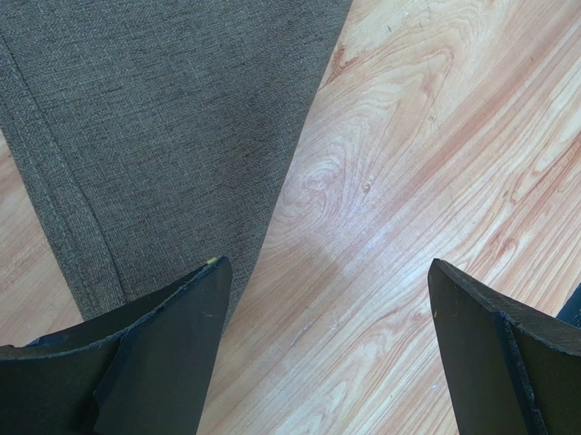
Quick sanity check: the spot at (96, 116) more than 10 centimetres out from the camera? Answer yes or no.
yes
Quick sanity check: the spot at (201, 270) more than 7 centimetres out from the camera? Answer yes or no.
yes
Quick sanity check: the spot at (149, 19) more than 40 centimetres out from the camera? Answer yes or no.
no
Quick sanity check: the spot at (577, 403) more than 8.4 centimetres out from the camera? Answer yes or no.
no
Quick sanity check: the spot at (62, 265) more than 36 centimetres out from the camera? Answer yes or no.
no
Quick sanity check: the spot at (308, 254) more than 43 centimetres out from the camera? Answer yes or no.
no
